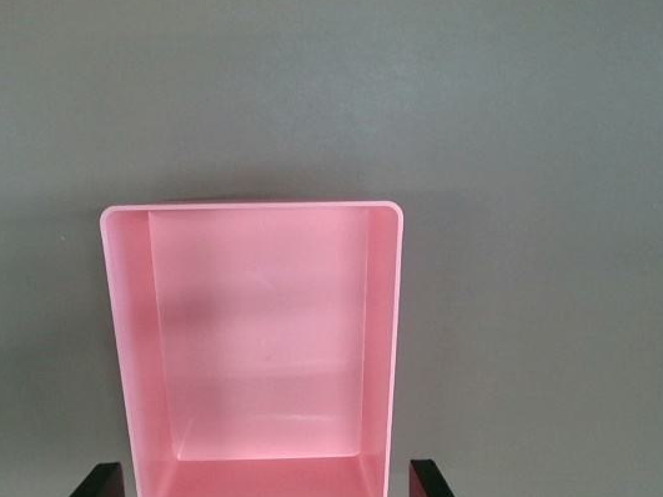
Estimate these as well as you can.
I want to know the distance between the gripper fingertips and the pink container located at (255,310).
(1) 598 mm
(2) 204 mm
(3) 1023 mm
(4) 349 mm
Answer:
4
